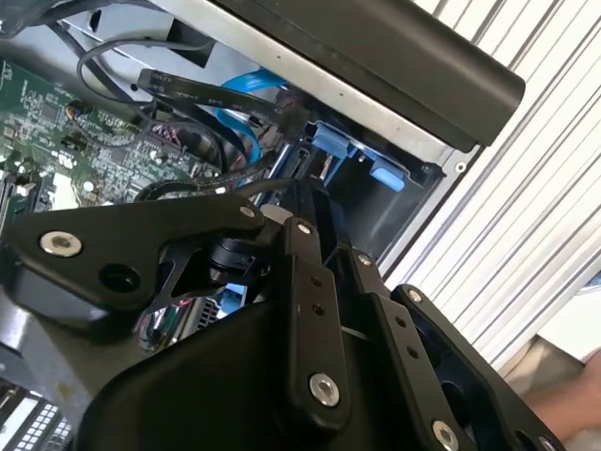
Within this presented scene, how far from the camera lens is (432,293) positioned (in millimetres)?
393

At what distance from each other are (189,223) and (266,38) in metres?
0.085

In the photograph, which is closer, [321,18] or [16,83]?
[321,18]

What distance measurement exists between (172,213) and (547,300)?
43.8 centimetres

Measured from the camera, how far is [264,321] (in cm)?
8.4

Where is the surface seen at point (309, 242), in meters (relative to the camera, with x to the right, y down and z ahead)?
(0.003, 0.006, 0.115)

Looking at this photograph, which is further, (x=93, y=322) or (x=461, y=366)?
(x=461, y=366)

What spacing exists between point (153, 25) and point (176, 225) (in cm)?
16.0

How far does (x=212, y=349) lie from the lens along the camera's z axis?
0.071 meters

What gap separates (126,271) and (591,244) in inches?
17.39

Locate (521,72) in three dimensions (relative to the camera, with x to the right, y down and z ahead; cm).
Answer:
(18.1, -12.3, 30.0)

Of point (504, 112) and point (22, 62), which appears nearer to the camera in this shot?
point (504, 112)

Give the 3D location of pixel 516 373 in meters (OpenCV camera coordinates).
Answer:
(0.370, 0.255, 0.628)

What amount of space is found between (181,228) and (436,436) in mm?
70

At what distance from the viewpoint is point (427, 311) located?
0.375 feet

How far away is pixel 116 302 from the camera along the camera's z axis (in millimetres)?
66

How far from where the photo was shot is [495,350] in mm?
430

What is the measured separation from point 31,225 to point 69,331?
2.2 centimetres

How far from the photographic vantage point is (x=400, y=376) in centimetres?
7.6

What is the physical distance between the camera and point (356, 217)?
0.246m

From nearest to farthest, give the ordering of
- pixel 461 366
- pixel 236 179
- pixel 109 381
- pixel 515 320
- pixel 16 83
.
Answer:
pixel 109 381 < pixel 461 366 < pixel 236 179 < pixel 16 83 < pixel 515 320

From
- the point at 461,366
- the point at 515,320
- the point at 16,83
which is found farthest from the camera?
the point at 515,320

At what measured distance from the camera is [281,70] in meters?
0.145
